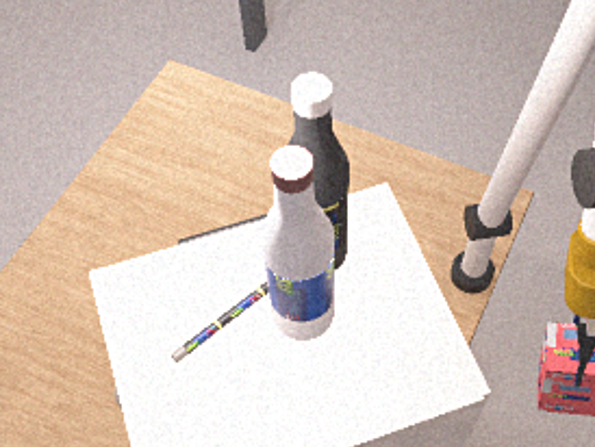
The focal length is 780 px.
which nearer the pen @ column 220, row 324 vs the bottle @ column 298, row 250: the bottle
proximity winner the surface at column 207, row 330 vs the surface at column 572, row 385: the surface at column 207, row 330
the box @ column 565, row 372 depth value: 34.8 in
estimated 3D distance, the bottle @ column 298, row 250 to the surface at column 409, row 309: 7.3 in
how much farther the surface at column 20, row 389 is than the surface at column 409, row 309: 21.8 in
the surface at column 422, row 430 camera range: 27.7 in
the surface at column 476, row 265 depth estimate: 51.4 in
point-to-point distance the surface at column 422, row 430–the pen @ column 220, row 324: 8.4 in
